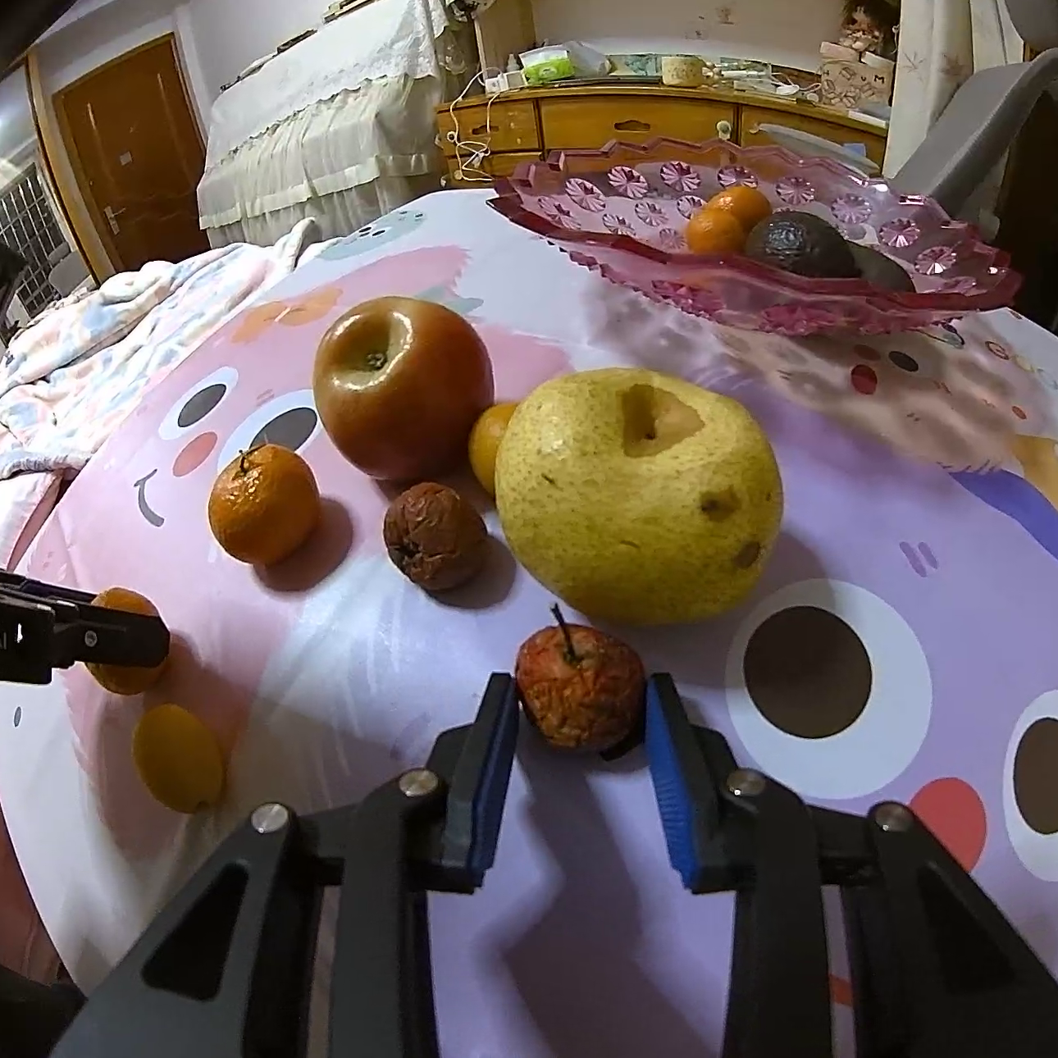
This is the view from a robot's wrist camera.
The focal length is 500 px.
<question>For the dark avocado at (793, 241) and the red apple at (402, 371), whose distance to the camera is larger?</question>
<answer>dark avocado</answer>
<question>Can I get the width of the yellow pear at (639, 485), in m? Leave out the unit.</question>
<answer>0.065</answer>
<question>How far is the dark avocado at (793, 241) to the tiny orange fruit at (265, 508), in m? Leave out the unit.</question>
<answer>0.246</answer>
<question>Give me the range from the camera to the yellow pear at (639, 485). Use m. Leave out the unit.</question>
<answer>0.099</answer>
